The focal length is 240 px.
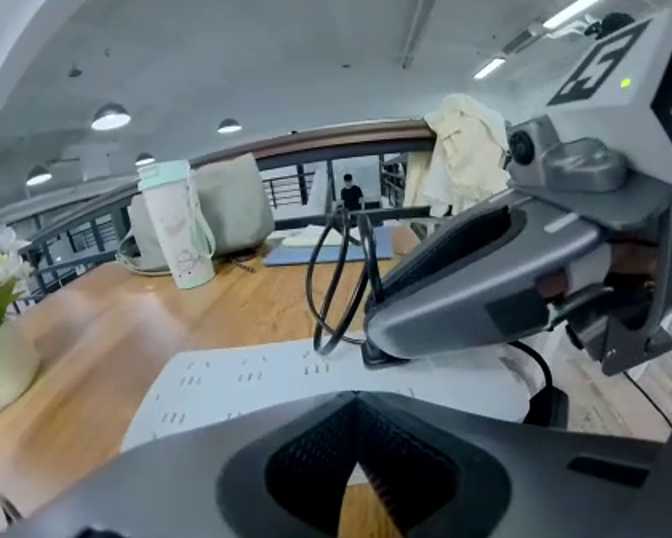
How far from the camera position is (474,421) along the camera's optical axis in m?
0.07

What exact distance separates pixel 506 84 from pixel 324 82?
3688 mm

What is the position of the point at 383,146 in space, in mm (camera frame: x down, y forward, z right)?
(-305, 552, 112)

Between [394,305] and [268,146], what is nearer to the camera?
[394,305]

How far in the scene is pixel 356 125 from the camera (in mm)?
552

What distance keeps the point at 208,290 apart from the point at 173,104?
17.735ft

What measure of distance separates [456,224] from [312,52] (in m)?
4.79

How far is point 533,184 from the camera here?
0.09m

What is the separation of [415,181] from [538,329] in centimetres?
61.9

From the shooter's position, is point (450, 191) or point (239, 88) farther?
point (239, 88)

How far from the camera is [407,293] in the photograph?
0.10 metres

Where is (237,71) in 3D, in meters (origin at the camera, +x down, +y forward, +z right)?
(-3.369, 3.369, -1.756)

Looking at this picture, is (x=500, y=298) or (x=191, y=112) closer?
(x=500, y=298)

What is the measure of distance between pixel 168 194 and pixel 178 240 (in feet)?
0.22

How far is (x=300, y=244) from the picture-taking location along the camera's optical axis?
0.44 meters

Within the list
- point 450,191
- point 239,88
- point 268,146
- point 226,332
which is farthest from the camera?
point 239,88

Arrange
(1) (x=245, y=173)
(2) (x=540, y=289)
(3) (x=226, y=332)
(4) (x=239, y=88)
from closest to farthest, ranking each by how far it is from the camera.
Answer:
(2) (x=540, y=289) → (3) (x=226, y=332) → (1) (x=245, y=173) → (4) (x=239, y=88)

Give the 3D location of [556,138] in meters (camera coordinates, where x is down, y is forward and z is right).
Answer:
(-0.060, 0.075, 0.098)

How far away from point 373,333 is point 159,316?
0.31m

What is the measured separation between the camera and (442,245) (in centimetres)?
12.3

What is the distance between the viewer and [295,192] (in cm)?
573.4

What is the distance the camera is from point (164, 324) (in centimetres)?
26.6

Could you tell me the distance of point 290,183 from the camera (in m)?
5.70
